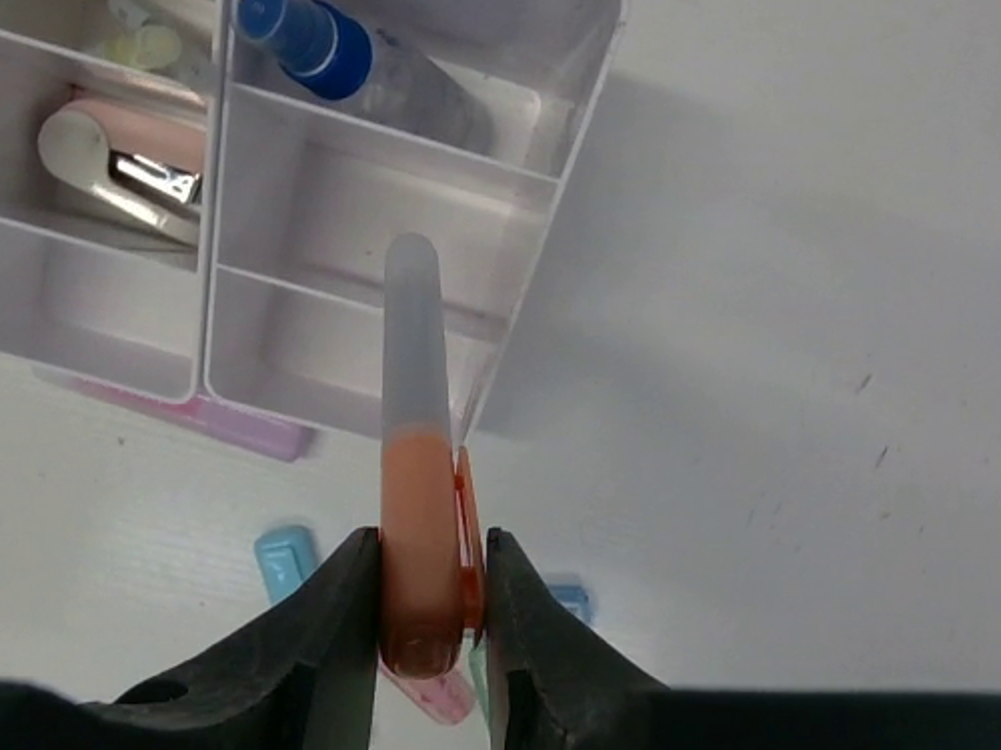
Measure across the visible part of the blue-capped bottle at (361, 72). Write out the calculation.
True span ~ 2.7 cm
Edge pixels: (343, 111), (382, 30)
Span in pixels = sqrt((382 - 343)**2 + (111 - 30)**2) = 90 px
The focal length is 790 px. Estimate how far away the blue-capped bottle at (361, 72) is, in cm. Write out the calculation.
Distance from the camera = focal length * true span / span in pixels = 790 * 2.7 / 90 = 23.7 cm
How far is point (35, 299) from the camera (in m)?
0.32
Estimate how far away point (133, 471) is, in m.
0.35
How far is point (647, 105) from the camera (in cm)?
31.7
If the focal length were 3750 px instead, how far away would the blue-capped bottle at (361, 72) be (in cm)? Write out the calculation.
Distance from the camera = focal length * true span / span in pixels = 3750 * 2.7 / 90 = 112.5 cm
